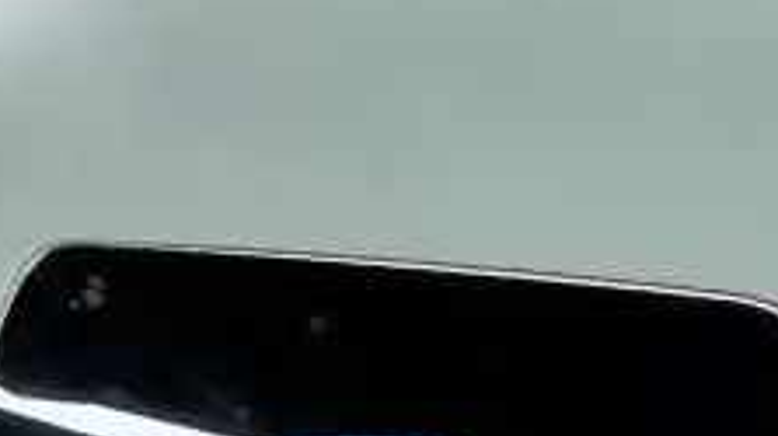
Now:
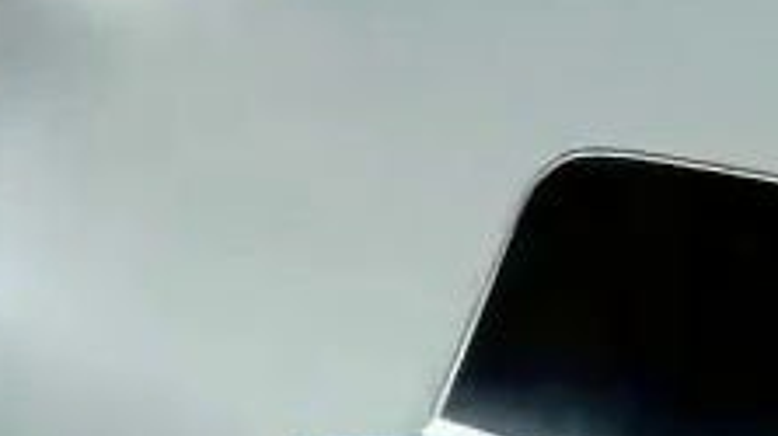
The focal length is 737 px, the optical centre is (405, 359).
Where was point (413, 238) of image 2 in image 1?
out of view
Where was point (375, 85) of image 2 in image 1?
out of view
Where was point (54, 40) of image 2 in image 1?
out of view
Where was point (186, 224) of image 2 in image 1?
out of view
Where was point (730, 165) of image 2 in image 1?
[167, 245]
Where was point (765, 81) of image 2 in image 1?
[214, 165]
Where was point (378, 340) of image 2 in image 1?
out of view
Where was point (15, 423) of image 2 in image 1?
out of view
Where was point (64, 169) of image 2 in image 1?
out of view
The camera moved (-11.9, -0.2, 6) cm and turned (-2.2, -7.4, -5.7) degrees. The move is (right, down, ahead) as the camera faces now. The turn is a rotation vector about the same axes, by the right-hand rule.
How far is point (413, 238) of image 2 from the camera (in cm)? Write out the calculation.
In image 1: out of view, so can't triangulate
Estimated depth ~ 18.7 cm
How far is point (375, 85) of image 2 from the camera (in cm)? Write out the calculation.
In image 1: out of view, so can't triangulate
Estimated depth ~ 22.0 cm
